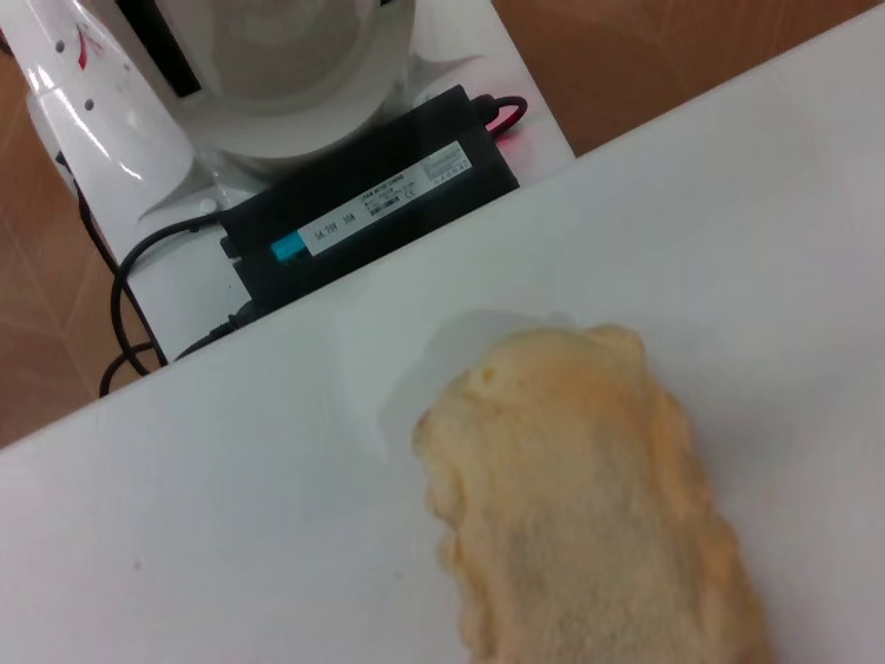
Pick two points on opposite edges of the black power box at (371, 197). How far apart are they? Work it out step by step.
Real size ≈ 22.6 cm
Endpoints: (236, 270), (489, 135)
Size in the image = √((489 - 236)² + (270 - 135)²) = 287 px
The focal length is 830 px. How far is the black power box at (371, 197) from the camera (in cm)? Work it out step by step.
Distance from the camera = focal length · real size / size in the image = 830 · 22.6 / 287 = 65.4 cm
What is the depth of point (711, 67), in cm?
105.0
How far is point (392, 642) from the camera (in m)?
0.20
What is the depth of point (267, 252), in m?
0.65
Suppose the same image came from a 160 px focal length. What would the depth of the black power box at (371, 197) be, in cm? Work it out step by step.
Distance from the camera = focal length · real size / size in the image = 160 · 22.6 / 287 = 12.6 cm
